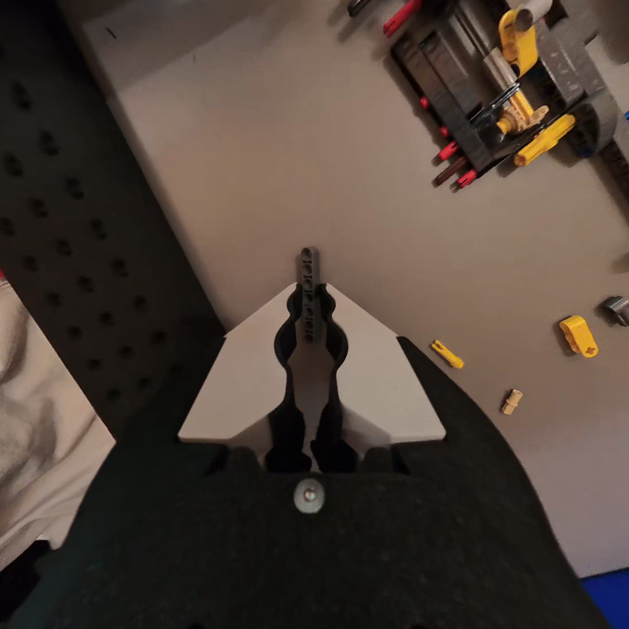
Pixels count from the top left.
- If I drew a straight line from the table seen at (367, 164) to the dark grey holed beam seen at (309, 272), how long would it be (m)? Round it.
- Around 0.06 metres.
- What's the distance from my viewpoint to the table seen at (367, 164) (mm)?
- I'd estimate 136 millimetres.
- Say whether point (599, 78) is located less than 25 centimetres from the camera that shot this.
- yes
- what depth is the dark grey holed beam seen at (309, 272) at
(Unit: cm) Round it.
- The depth is 14 centimetres.
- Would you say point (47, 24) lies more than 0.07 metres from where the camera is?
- yes
